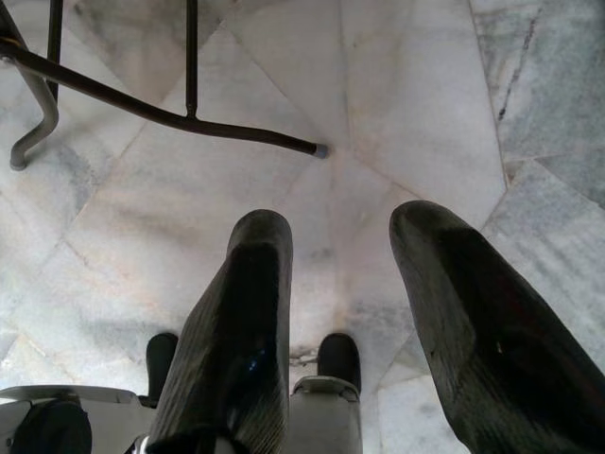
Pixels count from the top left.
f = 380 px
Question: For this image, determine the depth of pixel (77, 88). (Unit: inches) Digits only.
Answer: 18.5

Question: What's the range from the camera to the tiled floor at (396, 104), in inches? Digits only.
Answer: 27.5

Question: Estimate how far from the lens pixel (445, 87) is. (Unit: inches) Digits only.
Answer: 27.3

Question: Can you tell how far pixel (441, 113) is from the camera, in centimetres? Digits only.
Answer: 68.8

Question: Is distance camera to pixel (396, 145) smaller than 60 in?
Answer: Yes

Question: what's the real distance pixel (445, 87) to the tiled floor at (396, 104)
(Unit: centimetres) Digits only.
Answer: 9.4

